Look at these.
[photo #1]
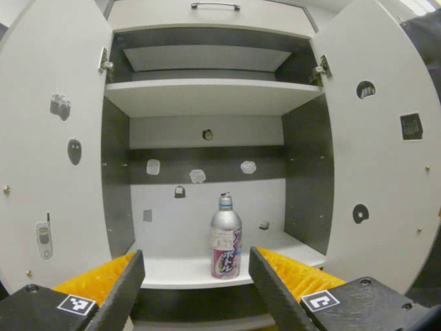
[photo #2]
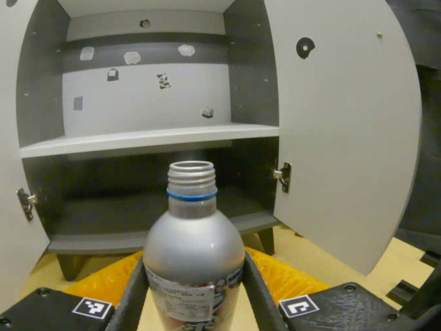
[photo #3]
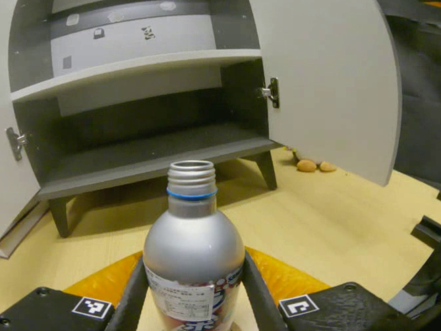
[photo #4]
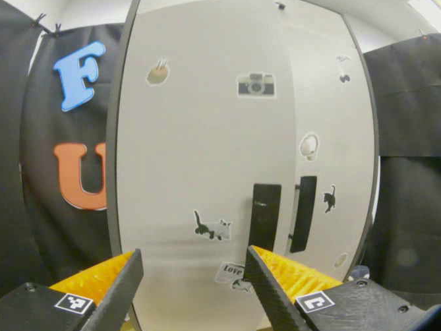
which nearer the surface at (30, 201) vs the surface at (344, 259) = surface at (344, 259)
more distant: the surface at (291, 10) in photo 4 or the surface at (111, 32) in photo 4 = surface at (111, 32) in photo 4
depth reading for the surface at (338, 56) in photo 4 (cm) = 34.2
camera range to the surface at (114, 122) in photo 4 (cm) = 27.3
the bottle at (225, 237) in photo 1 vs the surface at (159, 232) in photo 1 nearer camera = bottle at (225, 237) in photo 1
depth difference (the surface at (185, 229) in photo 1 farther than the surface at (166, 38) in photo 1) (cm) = 21.9
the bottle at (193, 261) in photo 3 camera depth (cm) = 9.1
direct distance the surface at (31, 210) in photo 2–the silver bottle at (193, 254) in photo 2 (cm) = 31.1
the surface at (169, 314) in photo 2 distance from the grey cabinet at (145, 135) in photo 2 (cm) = 25.2
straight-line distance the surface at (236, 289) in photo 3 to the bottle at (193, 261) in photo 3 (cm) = 4.6
